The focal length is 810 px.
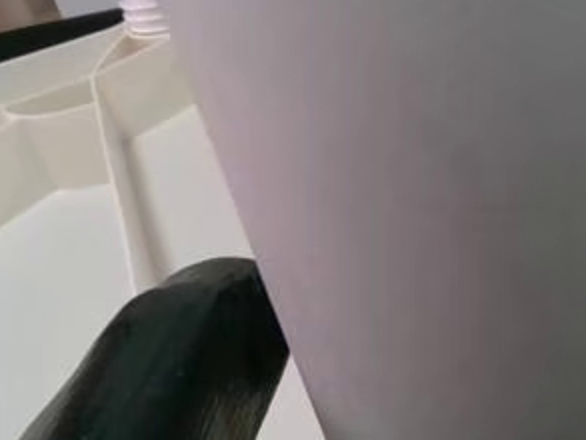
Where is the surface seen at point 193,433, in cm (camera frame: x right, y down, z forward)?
(-0.8, 1.8, 6.9)

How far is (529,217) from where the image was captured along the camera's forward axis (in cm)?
5.1

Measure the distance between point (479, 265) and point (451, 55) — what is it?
0.56 inches

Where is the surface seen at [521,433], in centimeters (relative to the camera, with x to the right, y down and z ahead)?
(1.7, 1.6, 5.8)

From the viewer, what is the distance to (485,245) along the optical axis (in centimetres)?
5.2

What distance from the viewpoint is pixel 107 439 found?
64 millimetres

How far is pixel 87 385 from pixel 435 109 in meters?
0.037

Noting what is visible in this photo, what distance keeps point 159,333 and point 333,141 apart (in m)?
0.028

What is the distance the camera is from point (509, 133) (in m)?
0.049

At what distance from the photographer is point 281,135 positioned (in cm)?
5.5

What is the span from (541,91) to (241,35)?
2.0 cm

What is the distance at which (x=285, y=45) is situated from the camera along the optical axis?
52 millimetres

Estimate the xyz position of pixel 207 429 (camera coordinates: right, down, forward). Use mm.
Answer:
(-7, 18, 71)

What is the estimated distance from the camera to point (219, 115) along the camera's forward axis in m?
0.058

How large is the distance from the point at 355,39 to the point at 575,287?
0.022m

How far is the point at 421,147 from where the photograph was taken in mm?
51

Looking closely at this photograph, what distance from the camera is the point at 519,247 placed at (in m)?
0.052

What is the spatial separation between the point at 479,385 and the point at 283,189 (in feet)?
0.064
